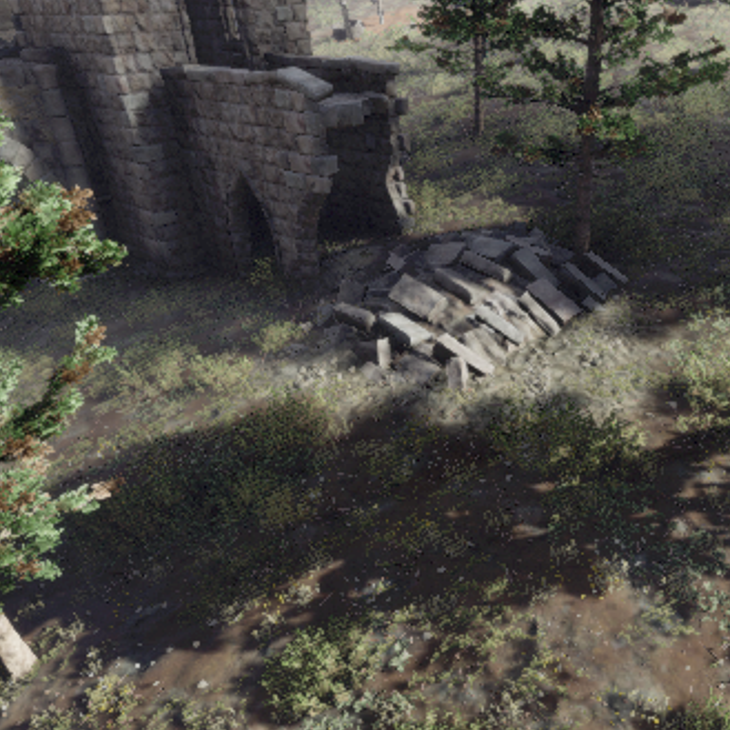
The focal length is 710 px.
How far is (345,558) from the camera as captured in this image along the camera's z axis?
10283 millimetres

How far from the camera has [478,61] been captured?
2377 centimetres

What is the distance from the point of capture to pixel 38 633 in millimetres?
11142

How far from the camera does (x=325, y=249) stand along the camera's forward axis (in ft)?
66.8

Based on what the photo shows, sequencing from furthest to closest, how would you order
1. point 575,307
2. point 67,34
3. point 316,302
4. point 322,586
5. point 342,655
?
point 67,34 → point 316,302 → point 575,307 → point 322,586 → point 342,655

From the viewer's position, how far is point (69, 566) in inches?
481

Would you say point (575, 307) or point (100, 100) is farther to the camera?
point (100, 100)

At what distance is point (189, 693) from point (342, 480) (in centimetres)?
406

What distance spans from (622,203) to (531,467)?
1074 centimetres

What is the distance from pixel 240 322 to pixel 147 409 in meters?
3.44

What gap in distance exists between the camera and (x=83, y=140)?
848 inches

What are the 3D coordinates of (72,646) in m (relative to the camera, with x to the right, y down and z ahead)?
(-4.12, 4.08, 10.59)

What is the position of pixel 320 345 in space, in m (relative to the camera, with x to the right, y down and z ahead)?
(-0.88, -0.38, 16.09)

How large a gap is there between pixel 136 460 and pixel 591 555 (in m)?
8.73

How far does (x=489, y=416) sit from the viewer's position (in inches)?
492

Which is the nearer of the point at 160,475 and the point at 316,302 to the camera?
the point at 160,475

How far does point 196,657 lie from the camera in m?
9.56

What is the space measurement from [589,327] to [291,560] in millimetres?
7683

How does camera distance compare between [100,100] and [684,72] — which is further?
[100,100]

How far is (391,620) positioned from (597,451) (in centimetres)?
399

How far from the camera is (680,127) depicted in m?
21.5

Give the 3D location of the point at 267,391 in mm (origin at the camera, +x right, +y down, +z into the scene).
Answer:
(-1899, 605, 14990)

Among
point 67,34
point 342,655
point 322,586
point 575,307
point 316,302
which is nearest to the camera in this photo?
point 342,655
